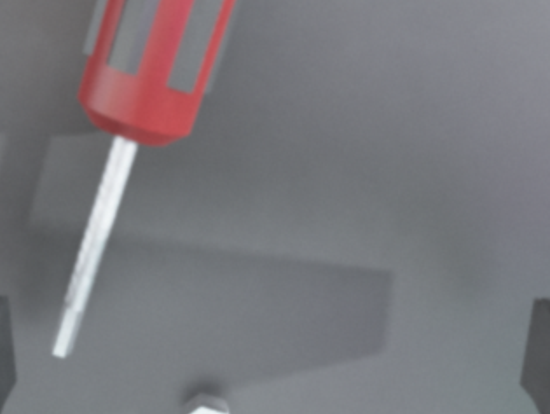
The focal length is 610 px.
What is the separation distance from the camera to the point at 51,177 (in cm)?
10.7

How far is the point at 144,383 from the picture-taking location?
4.84 inches

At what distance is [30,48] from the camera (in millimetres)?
100

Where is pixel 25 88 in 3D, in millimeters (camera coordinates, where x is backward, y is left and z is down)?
(-102, 44, -21)

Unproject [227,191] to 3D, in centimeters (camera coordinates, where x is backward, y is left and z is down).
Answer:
(-11.3, 0.9, -0.3)

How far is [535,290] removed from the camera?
12.7cm

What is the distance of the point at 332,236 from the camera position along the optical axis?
0.388 ft

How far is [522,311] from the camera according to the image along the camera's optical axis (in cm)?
12.9

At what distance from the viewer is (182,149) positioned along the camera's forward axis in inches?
4.29

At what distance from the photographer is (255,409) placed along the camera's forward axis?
0.421ft

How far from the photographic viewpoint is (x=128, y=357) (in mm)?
121
